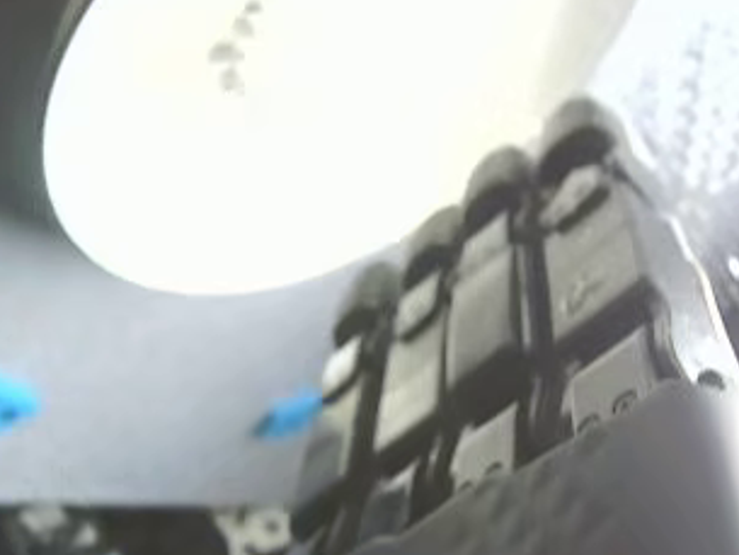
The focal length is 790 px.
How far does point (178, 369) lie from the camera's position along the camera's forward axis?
0.397 m

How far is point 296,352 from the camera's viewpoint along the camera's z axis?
0.453 meters

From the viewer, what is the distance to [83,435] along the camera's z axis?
40.7cm

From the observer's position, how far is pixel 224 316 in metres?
0.370

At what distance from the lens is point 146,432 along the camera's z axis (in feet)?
1.476

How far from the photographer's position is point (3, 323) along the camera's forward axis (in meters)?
0.292

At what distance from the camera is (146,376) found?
15.19 inches

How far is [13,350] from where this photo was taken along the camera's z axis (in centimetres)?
30.8
